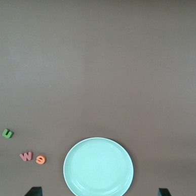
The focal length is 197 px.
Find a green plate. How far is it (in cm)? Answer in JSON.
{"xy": [98, 171], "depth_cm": 57.0}
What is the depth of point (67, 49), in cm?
53.0
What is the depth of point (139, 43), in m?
0.519
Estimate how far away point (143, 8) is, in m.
0.506
